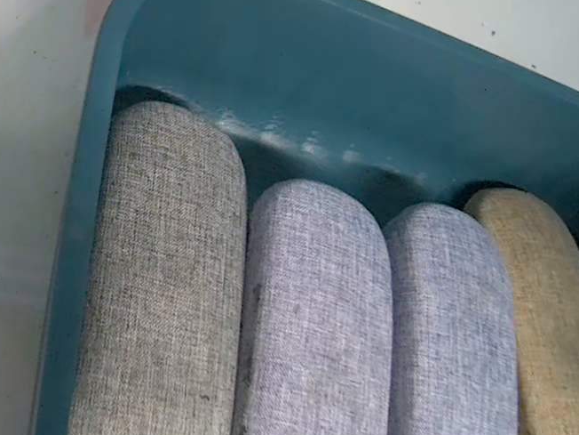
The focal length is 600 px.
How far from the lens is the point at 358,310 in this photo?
0.757ft

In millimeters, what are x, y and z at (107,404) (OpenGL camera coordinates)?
(-54, -52, -171)

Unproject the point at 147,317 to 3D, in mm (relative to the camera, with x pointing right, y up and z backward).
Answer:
(-46, -30, -186)

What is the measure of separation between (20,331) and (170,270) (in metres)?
0.058

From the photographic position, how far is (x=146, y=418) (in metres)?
0.177

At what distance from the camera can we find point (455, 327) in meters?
0.253

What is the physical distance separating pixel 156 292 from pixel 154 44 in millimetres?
86

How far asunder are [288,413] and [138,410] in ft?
0.168

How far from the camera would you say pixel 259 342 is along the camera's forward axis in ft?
0.681

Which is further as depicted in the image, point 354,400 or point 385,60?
point 385,60

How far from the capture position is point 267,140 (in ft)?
0.900

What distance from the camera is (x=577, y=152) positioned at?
31.8 centimetres

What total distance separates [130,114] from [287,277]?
78 millimetres

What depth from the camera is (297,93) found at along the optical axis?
25.9 centimetres

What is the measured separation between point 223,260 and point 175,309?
27mm

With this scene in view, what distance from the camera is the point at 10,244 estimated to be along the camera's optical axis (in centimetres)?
20.0

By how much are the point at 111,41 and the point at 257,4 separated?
67mm

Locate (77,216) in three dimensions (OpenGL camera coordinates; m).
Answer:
(-0.053, 0.000, -0.143)

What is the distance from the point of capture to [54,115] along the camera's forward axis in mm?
221
